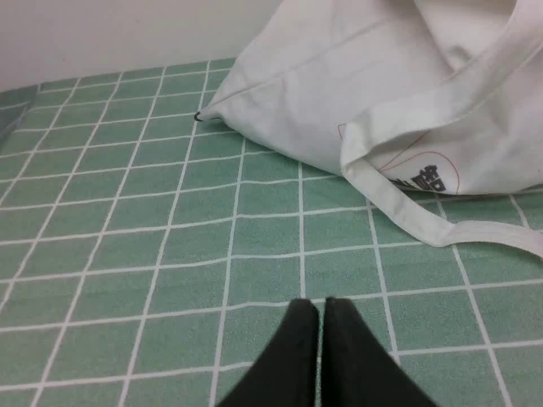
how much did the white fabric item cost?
i can't tell its price from a photo.
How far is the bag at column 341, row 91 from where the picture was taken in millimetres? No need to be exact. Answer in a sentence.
The bag at column 341, row 91 is at a depth of 330 millimeters.
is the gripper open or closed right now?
it looks closed, with the two dark fingers pressed together.
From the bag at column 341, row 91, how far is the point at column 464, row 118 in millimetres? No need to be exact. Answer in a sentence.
The bag at column 341, row 91 and the point at column 464, row 118 are 89 millimeters apart.
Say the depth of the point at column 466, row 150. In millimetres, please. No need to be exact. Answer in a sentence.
The camera is separated from the point at column 466, row 150 by 280 millimeters.
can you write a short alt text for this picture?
a white fabric item with a strap lies on a green cloth with a white grid pattern, with a dark gripper in the foreground.
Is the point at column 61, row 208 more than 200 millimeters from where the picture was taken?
yes
